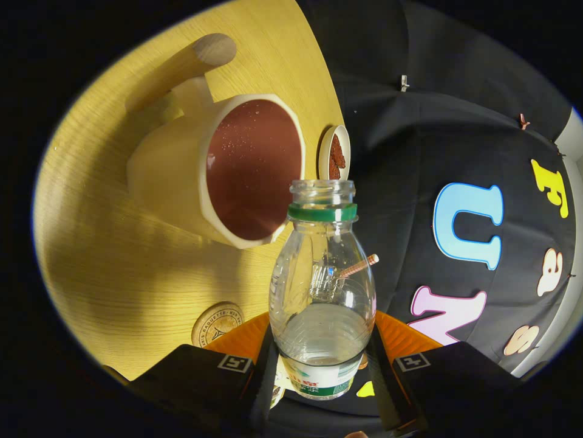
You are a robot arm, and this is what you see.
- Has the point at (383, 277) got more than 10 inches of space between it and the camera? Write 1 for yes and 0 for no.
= 1
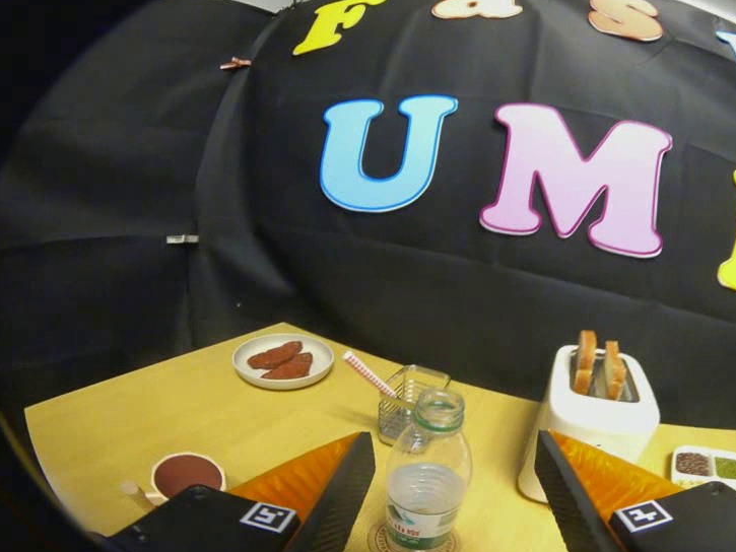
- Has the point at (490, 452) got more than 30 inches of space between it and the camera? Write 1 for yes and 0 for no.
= 0
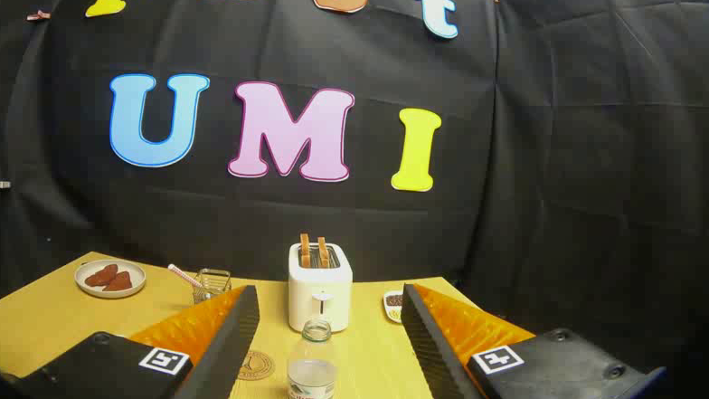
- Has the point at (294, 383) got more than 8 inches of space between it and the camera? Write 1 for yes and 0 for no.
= 1
